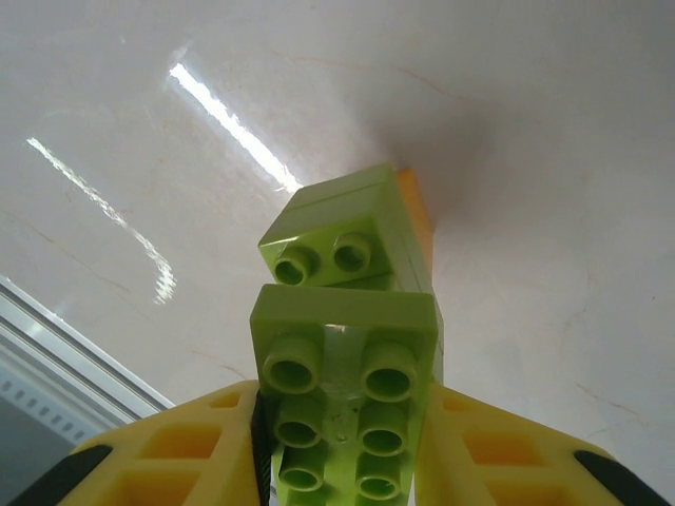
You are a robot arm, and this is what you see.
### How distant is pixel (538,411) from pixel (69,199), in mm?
around 265 millimetres

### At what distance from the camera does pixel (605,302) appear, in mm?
around 175 millimetres

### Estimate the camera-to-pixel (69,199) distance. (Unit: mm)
around 208 millimetres

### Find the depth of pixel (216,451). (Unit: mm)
around 63 millimetres

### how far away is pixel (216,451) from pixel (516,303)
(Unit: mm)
around 157 millimetres

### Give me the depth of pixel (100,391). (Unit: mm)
around 295 millimetres

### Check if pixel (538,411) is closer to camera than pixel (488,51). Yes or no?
no

